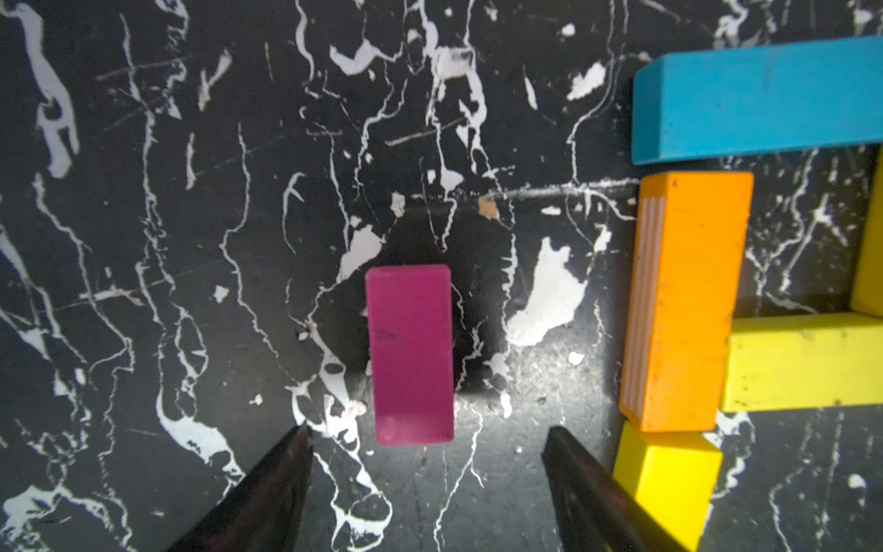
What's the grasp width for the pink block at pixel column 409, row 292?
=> ~2.8 centimetres
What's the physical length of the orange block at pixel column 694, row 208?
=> ~8.6 centimetres
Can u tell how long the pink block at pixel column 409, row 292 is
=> ~6.1 centimetres
